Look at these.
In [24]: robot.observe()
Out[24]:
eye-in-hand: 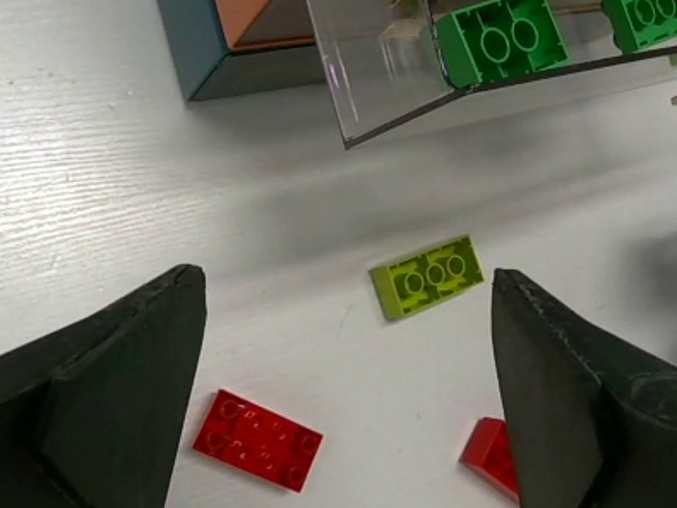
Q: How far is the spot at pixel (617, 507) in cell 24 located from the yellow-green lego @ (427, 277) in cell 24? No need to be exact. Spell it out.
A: Thirty-three centimetres.
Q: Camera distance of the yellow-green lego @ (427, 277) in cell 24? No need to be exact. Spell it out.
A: Forty centimetres.
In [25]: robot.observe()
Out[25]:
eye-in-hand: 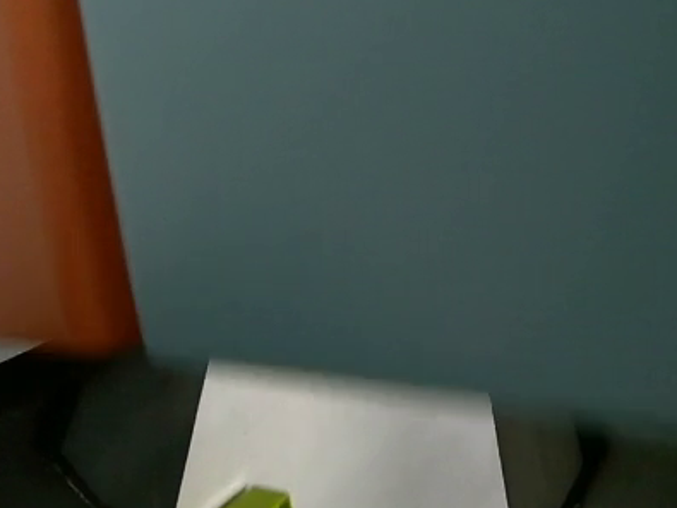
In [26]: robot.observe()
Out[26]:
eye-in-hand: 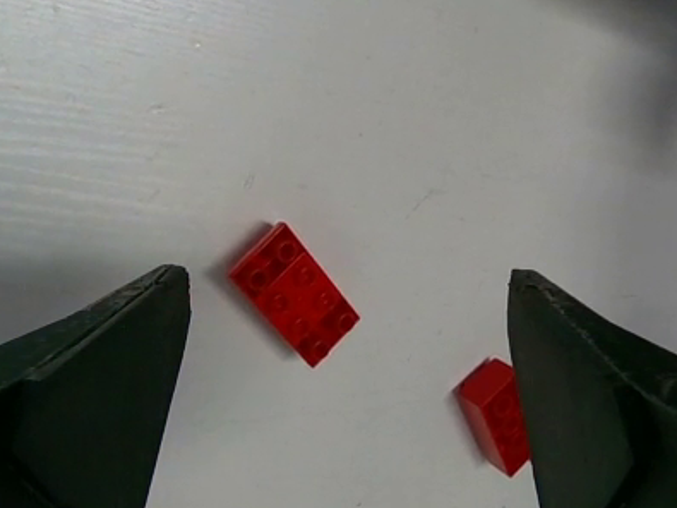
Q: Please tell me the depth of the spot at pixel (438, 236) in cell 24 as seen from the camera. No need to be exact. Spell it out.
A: Forty-three centimetres.
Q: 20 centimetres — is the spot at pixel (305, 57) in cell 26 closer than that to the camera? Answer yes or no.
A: No.
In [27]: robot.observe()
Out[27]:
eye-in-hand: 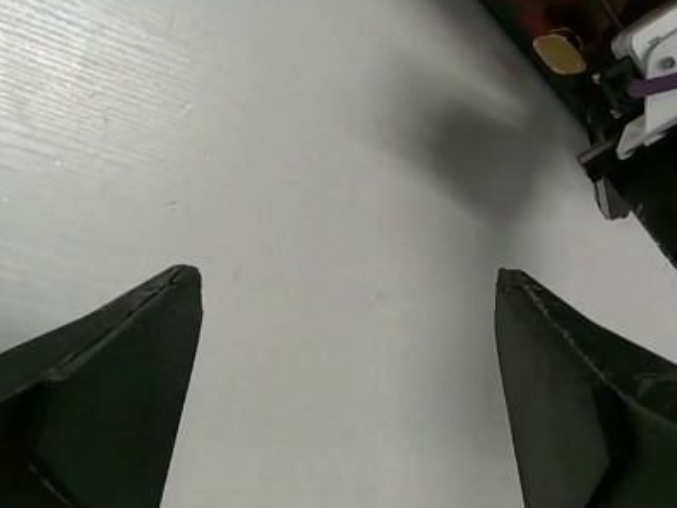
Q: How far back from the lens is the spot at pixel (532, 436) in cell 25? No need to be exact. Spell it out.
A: Ten centimetres.
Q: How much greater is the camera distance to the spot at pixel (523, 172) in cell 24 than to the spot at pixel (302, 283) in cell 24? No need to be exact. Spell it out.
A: Eight centimetres.
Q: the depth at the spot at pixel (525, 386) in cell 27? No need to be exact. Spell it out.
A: Twelve centimetres.
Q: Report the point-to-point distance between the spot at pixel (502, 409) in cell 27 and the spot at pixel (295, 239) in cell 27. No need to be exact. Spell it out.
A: Twenty-three centimetres.
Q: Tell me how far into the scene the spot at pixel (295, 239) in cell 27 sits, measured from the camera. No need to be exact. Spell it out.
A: Thirty-six centimetres.
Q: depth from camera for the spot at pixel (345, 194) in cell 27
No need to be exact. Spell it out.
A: Thirty-eight centimetres.
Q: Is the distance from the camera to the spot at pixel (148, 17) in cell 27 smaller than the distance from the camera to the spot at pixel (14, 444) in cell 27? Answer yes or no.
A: No.
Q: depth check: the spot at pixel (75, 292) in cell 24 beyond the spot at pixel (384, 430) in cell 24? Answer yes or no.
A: No.
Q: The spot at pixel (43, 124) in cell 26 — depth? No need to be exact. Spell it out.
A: Twenty-four centimetres.
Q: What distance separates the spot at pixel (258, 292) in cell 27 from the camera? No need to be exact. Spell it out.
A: Thirty-five centimetres.
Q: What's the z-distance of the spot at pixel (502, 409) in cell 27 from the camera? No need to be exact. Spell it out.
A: Forty-nine centimetres.
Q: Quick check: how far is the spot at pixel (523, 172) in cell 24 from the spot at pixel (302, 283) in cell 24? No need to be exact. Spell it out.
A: Nineteen centimetres.
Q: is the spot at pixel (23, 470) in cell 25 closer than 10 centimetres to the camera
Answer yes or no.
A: Yes.
